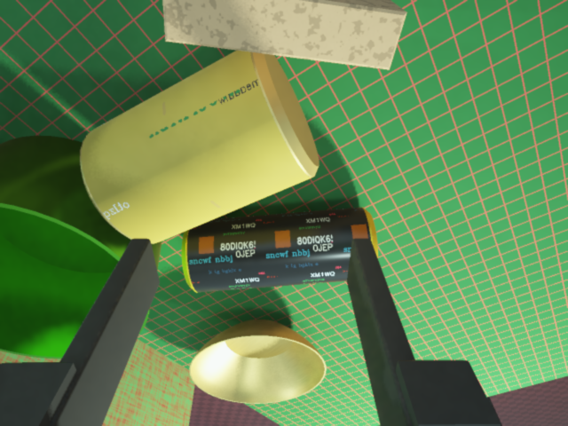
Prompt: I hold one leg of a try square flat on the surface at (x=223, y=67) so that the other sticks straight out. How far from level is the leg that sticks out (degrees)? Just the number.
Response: 12

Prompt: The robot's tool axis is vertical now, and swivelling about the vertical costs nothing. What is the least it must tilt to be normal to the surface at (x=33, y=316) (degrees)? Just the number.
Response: 85

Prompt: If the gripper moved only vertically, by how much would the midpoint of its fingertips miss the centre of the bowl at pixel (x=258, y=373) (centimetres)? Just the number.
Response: 24.7

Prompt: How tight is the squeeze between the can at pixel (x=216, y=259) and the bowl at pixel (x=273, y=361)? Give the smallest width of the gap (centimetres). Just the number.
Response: 6.4

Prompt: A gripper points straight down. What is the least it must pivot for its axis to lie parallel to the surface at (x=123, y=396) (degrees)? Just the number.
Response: 0

